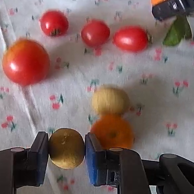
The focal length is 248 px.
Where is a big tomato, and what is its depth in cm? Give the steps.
Pixel: (25, 62)
Endpoints: (11, 45), (41, 80)
Apparent size = sqrt((41 - 11)**2 + (80 - 45)**2) = 46 px
Actual size ~ 4.1 cm
Depth = focal length * actual size / apparent size = 248 * 4.1 / 46 = 22.1 cm
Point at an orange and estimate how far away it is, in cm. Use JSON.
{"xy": [112, 131], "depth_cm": 17.1}
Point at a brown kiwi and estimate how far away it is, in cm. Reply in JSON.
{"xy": [67, 148], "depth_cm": 13.9}
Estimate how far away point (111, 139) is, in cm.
16.8
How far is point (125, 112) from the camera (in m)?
0.196
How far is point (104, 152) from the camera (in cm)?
11.2
